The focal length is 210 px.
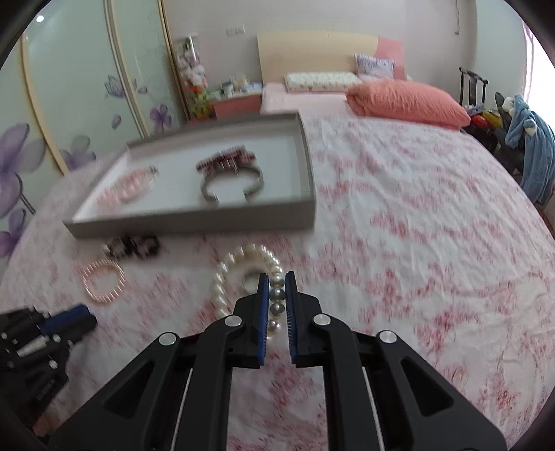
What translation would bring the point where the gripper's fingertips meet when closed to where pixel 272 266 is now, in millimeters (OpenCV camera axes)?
(-4, -10, 8)

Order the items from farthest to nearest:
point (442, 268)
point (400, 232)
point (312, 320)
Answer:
point (400, 232)
point (442, 268)
point (312, 320)

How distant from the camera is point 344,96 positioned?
134.0 cm

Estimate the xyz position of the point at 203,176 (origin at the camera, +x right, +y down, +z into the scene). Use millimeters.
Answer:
(-90, -59, 245)

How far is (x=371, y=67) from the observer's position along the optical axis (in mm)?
1450

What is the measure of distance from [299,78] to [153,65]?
4.264 feet

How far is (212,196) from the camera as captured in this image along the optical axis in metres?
0.20

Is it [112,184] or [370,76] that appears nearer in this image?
[112,184]

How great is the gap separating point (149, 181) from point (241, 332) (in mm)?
263

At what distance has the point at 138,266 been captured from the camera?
16.6cm

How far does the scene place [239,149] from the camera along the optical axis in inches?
10.42

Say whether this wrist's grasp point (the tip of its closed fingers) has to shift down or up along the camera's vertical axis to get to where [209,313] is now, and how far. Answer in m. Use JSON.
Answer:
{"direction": "down", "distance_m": 0.025}

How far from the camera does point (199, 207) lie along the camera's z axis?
0.512ft

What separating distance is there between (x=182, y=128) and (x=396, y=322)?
377mm

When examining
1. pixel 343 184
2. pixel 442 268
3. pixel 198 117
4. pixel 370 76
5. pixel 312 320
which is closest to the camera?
pixel 312 320

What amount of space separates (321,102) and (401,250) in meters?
1.43

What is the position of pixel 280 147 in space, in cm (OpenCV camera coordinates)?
(0.5, -10.2, 27.1)

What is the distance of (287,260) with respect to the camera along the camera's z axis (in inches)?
6.22

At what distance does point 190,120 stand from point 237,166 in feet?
7.46

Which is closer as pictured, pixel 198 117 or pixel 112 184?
pixel 112 184

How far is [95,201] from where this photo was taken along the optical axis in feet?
0.81

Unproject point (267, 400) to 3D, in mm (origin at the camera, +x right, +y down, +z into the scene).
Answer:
(-5, 101, 92)

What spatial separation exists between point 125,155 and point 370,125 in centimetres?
44.7

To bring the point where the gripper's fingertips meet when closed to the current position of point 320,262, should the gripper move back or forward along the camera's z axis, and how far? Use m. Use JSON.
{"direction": "forward", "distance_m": 0.025}

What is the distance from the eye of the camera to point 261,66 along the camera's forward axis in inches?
63.78

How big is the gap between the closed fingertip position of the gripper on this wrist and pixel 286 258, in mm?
33
